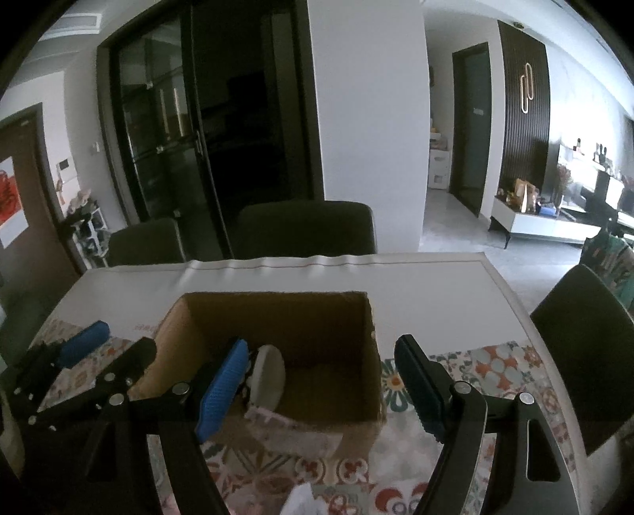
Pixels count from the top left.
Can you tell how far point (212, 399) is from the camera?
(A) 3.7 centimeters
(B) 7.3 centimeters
B
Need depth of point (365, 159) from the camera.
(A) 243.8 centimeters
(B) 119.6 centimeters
B
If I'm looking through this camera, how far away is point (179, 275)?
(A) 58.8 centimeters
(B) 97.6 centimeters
A
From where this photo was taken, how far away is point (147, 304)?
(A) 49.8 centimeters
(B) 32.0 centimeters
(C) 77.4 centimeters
A
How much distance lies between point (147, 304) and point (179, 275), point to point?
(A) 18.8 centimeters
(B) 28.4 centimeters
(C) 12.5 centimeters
C
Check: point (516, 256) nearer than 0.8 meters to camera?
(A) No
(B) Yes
A
